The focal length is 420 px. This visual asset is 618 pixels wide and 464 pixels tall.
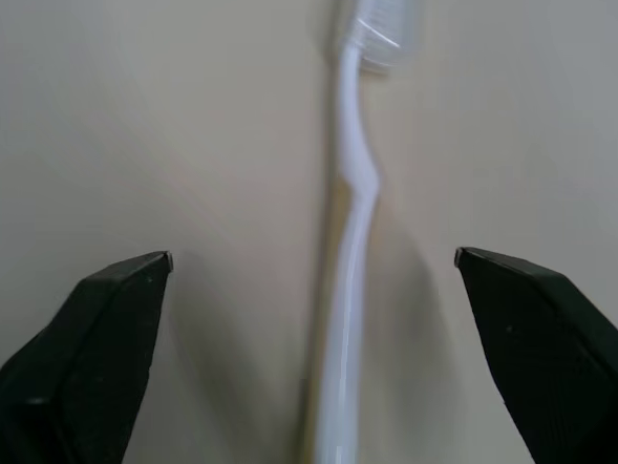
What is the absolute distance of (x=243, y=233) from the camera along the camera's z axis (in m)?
0.113

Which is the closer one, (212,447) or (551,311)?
(551,311)

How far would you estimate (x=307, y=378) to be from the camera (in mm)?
106

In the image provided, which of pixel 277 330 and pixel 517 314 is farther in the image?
pixel 277 330

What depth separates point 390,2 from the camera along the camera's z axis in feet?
0.446

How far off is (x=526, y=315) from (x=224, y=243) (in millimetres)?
73

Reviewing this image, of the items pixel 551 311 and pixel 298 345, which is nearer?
pixel 551 311

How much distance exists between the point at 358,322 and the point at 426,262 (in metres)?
0.026

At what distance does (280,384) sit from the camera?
4.10 inches

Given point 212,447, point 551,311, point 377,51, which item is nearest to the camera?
point 551,311

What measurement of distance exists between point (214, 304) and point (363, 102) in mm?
75

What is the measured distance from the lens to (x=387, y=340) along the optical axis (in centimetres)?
11.0

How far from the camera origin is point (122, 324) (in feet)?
0.232

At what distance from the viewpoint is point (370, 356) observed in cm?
10.9

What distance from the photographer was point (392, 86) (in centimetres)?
13.0

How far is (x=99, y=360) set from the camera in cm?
6.2

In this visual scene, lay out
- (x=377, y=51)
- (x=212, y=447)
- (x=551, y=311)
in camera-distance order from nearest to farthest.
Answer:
(x=551, y=311)
(x=212, y=447)
(x=377, y=51)

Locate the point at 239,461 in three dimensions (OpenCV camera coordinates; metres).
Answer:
(-0.017, 0.055, 0.098)

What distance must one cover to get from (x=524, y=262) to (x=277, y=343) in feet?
0.198

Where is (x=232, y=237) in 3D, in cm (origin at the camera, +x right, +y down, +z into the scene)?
(-2.1, 0.1, 11.2)

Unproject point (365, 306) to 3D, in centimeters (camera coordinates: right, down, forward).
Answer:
(1.5, 2.0, 11.2)

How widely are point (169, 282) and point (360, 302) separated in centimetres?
5.0

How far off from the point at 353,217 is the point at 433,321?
0.035m
